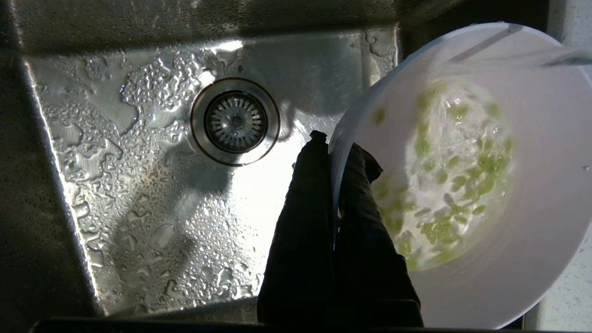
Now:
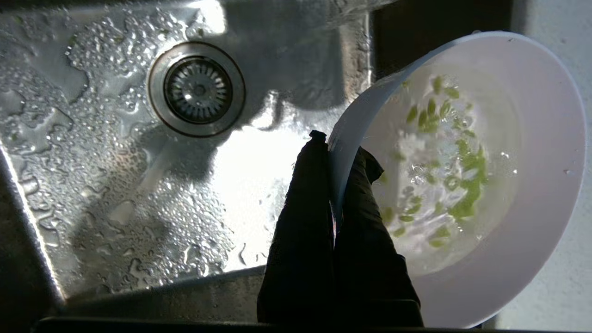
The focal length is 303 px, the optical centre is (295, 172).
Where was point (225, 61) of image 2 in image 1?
[260, 93]
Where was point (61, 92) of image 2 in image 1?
[114, 125]
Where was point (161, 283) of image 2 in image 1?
[194, 304]
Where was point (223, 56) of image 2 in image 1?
[259, 89]
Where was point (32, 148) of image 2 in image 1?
[86, 175]
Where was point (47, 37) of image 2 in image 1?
[106, 76]
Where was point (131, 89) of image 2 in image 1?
[175, 122]
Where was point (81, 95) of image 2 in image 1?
[131, 127]
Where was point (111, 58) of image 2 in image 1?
[159, 94]
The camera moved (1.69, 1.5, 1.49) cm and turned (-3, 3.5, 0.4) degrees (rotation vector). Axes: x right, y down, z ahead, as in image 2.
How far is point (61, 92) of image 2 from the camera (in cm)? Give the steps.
Match in image 1: (114, 125)
Lens distortion: small
Without the rotation = (114, 125) rotated by (3, -3.5, -0.4) degrees = (86, 108)
Disparity in x = 86 - 61 = 25 px
Pixels from centre = 86 - 295 = -209 px
Depth = (focal length * move right - pixels from centre * move ahead) / disparity = (303 * 1.69 - (-209) * 1.49) / 25 = (512.07 - (-311.41)) / 25 = 823.48 / 25 = 32.9 cm
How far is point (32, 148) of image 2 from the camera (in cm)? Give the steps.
Match in image 1: (86, 175)
Lens distortion: small
Without the rotation = (86, 175) rotated by (3, -3.5, -0.4) degrees = (57, 160)
Disparity in x = 57 - 32 = 25 px
Pixels from centre = 57 - 295 = -238 px
Depth = (focal length * move right - pixels from centre * move ahead) / disparity = (303 * 1.69 - (-238) * 1.49) / 25 = (512.07 - (-354.62)) / 25 = 866.69 / 25 = 34.7 cm
